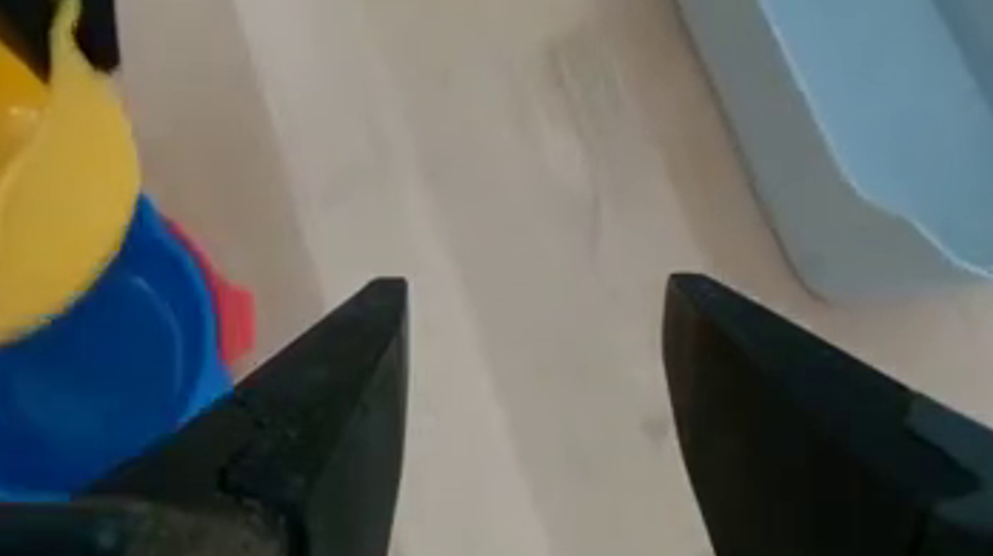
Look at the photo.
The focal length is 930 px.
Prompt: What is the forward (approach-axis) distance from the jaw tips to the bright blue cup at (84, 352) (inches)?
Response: approximately 5.8 inches

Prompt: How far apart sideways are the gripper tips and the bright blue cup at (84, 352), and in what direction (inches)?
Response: 4.8 inches left

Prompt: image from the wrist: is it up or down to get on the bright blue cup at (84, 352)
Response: down

